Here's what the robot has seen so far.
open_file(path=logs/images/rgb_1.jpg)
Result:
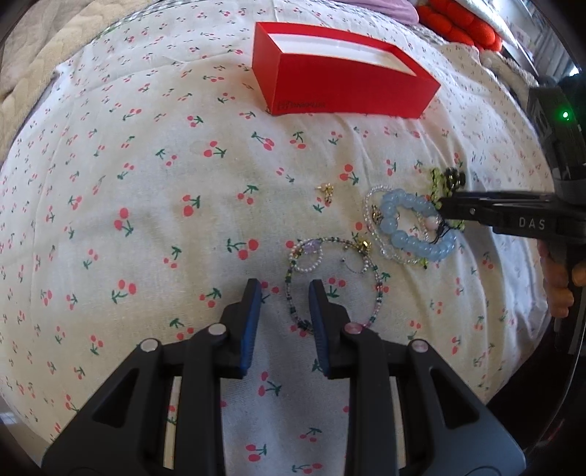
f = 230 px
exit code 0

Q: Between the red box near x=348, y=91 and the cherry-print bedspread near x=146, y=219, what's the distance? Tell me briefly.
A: About 0.178 meters, straight-line.
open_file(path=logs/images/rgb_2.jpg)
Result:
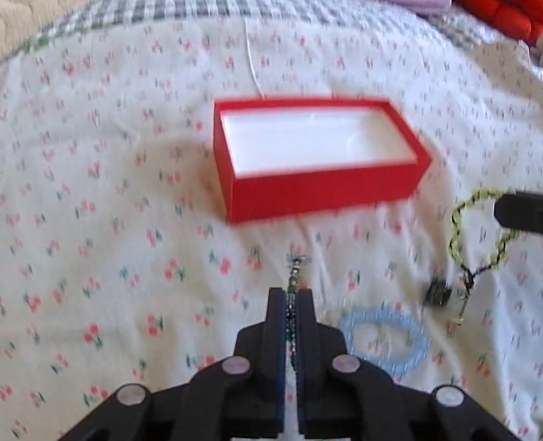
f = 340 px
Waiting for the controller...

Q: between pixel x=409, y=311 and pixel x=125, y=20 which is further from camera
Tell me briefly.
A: Pixel x=125, y=20, by depth.
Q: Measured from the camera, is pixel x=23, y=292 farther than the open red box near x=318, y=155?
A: no
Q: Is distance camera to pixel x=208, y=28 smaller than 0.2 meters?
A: no
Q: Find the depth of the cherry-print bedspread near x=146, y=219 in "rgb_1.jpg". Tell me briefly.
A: 0.115 meters.
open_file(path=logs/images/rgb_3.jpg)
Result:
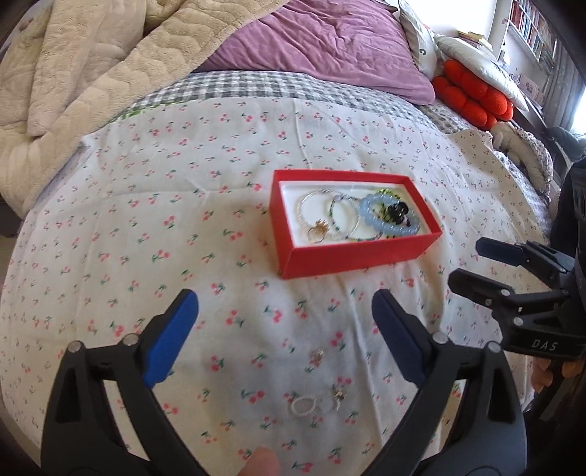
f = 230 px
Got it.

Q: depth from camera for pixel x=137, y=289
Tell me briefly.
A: Estimated at 0.179 meters.
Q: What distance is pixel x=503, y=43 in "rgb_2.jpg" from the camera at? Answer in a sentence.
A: It's about 0.475 meters away.
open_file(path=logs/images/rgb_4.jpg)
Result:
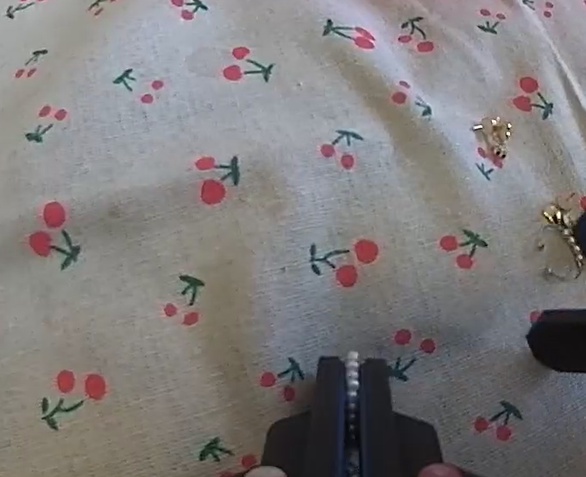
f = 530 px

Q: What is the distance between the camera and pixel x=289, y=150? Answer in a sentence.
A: That's 0.143 meters.
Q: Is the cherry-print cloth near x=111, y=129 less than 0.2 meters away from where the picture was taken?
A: yes
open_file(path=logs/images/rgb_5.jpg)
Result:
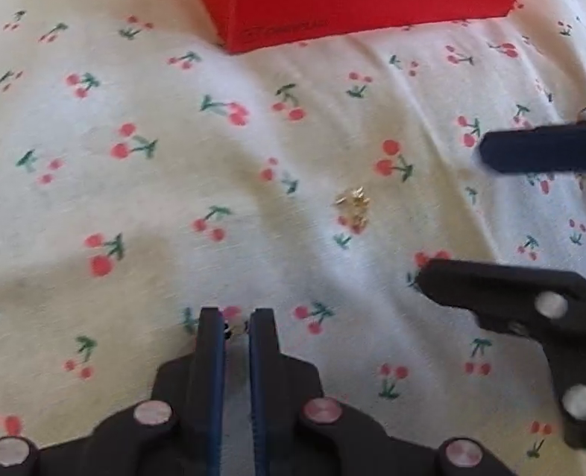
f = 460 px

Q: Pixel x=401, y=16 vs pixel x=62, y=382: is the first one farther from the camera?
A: yes
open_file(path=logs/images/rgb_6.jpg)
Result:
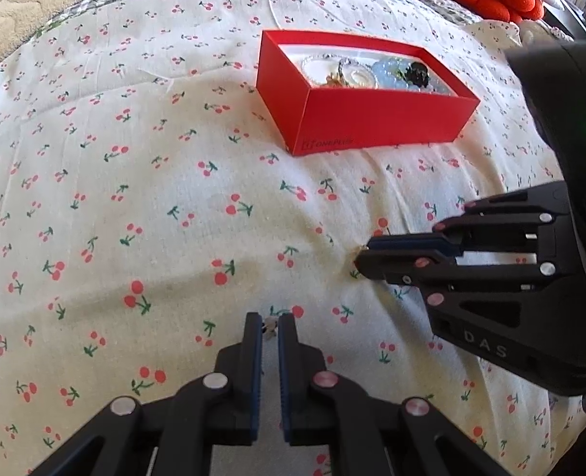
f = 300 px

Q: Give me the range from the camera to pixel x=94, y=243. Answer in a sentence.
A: That's 0.140 meters.
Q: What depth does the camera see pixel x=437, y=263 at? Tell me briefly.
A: 0.132 meters.
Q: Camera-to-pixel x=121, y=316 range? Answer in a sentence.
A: I'd estimate 0.126 meters.
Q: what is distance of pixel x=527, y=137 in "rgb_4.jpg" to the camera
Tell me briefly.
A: About 0.153 meters.
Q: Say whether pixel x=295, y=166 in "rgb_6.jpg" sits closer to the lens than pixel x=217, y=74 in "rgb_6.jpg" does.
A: yes
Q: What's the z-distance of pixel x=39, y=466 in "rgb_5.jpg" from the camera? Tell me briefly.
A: Somewhere near 0.063 meters.
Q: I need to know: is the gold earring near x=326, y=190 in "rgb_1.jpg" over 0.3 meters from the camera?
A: no
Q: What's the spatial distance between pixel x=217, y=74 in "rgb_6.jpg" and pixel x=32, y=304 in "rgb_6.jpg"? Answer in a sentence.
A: I get 0.222 meters.
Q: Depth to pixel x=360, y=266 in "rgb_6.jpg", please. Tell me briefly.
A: Close to 0.164 meters.
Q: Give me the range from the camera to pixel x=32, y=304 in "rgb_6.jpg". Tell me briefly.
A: Roughly 0.119 meters from the viewpoint.
